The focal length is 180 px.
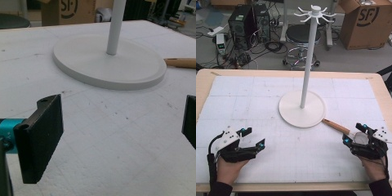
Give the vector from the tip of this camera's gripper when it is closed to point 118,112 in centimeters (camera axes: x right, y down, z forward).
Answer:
(1.2, 1.1, 11.4)

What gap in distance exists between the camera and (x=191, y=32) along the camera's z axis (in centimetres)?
297.6

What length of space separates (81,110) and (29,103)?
0.06m

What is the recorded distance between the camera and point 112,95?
0.25 m

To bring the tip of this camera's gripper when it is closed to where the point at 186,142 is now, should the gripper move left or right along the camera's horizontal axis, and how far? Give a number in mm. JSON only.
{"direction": "right", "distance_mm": 87}

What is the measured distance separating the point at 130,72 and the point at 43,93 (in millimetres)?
141

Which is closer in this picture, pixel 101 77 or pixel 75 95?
pixel 75 95

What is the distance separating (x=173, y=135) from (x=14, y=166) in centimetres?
16.8

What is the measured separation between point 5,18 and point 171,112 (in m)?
1.25

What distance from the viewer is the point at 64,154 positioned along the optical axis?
16.6cm

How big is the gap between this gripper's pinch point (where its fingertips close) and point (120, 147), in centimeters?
8.0

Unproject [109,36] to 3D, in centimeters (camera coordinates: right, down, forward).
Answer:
(2.2, -11.3, 32.3)

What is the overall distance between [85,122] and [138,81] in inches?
4.65

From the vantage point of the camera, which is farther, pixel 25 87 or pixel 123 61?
pixel 123 61

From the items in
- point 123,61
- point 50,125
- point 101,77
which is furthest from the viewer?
point 123,61

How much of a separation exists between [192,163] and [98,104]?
0.416 feet

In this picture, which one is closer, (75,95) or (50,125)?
(50,125)

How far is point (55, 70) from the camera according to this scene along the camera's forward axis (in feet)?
0.96

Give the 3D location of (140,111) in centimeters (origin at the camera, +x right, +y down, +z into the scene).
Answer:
(5.7, 1.8, 23.4)

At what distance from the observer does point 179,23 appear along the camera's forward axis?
10.689ft

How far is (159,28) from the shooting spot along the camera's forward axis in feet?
2.26

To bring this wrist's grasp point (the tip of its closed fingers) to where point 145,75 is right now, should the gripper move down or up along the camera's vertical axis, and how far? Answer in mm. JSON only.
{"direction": "up", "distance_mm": 45}

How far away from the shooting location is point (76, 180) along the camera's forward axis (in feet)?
0.48

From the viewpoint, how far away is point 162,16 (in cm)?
317.7

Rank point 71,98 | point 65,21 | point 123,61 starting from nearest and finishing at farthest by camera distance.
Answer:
point 71,98 < point 123,61 < point 65,21

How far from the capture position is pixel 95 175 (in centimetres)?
15.2

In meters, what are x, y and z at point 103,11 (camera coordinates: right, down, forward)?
(0.072, -1.141, 2.340)
